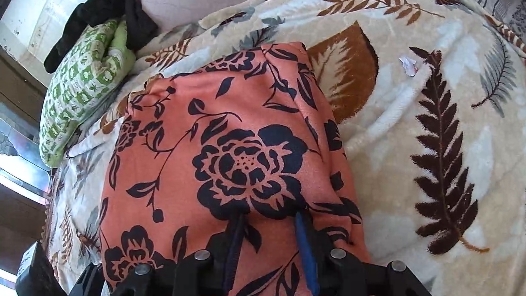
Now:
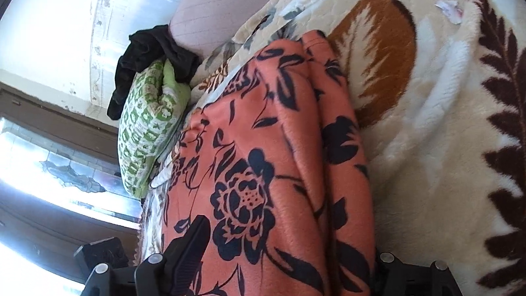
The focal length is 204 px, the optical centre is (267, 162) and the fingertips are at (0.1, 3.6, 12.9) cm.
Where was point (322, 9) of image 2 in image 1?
[306, 27]
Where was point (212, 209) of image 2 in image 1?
[194, 171]
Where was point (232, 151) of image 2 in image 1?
[222, 121]
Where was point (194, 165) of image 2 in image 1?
[157, 129]
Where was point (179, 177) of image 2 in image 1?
[135, 138]
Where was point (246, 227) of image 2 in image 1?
[245, 188]
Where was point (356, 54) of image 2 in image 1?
[327, 73]
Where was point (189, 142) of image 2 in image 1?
[145, 106]
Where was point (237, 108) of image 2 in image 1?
[234, 85]
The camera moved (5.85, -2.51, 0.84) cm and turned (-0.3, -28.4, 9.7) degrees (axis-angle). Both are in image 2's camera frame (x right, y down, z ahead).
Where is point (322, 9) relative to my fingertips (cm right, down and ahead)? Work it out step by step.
Same point in image 1: (306, 27)
Lens distortion: too large to triangulate
Depth by eye: about 17.0 cm
Right of the camera: about 6.0 cm
Down from the camera: about -16.8 cm
Offset = (right, down, depth) - fingertips = (6.0, -16.8, 17.0) - (0.1, 3.6, 12.9) = (5.9, -20.4, 4.1) cm
Would closing now pinch that exact spot? no
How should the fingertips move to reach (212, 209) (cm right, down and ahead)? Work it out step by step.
Same point in image 1: (194, 171)
Lens distortion: small
Without the rotation = (194, 171) rotated by (0.3, 28.4, -9.7) degrees = (300, 173)
Parallax in x = 300 - 212 = 88 px
Pixels from centre = 300 - 267 = 33 px
Depth = (focal length * move right - pixels from centre * move ahead) / parallax = (204 * 5.85 - 33 * 0.84) / 88 = (1193.4 - 27.72) / 88 = 1165.68 / 88 = 13.2 cm
Right of the camera: about -3.7 cm
Down from the camera: about 3.2 cm
Offset = (right, down, depth) - fingertips = (-3.7, 3.2, 13.2) - (0.1, 3.6, 12.9) = (-3.8, -0.4, 0.3) cm
Would closing now pinch that exact spot? maybe
